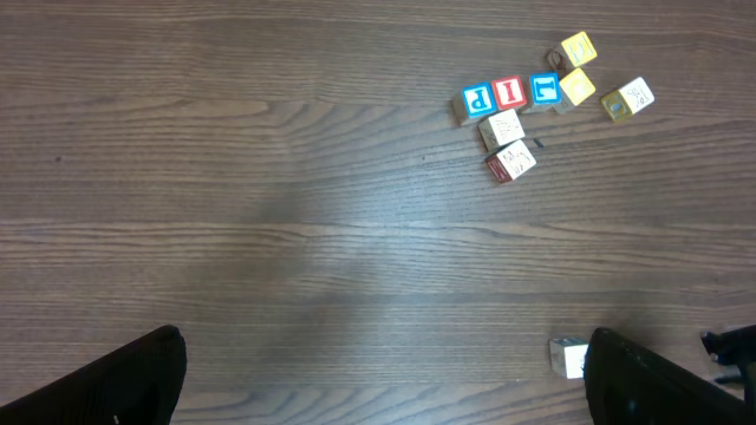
Along the approach direction, how far must the gripper still advance to reach the pale wooden block at column 502, row 130, in centimetres? A rough figure will do. It's 30 centimeters.
Sideways adjustment for the pale wooden block at column 502, row 130, in centimetres? A rough figure will do. For the pale wooden block at column 502, row 130: 12 centimeters to the right.
